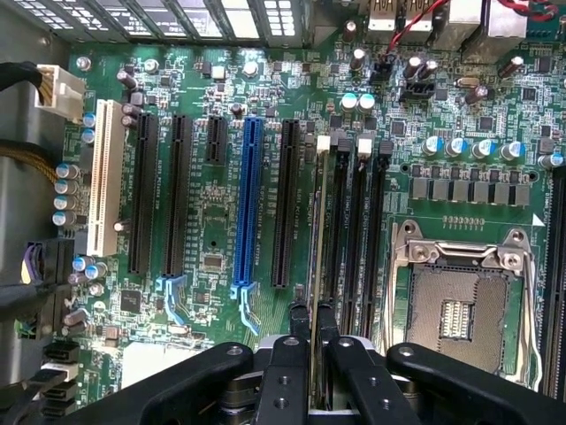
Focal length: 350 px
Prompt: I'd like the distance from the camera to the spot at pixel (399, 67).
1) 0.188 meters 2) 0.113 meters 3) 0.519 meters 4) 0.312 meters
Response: 1

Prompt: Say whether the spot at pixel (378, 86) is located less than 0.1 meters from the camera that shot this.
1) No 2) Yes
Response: 1

